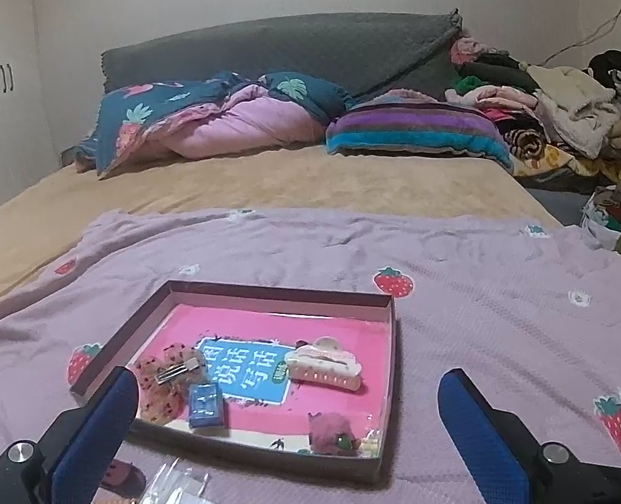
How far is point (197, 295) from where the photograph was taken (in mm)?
497

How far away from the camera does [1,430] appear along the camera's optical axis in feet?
0.923

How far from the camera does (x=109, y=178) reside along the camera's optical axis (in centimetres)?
129.9

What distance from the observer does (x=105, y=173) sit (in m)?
1.312

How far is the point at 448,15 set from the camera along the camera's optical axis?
5.716 ft

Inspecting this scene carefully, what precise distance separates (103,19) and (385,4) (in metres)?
1.871

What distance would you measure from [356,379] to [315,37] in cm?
199.6

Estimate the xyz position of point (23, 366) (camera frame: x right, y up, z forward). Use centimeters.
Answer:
(-38.0, -14.9, 38.3)

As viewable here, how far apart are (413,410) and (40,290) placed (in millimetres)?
578

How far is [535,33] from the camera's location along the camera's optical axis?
168.5cm

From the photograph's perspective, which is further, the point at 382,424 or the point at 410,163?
the point at 410,163

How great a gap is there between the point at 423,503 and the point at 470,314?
0.256 meters

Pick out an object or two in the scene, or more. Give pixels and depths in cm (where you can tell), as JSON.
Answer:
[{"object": "dotted bow clip", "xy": [160, 384], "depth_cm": 33.5}, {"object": "shallow box", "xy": [387, 357]}, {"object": "small blue box", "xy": [205, 404], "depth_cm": 31.3}]

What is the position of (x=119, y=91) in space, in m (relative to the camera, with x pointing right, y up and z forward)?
(-0.786, 0.686, 1.350)

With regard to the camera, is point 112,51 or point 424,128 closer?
point 424,128

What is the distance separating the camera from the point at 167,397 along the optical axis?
13.02 inches

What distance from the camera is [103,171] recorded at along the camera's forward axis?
129.8 cm

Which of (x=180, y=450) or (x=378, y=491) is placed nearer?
(x=378, y=491)
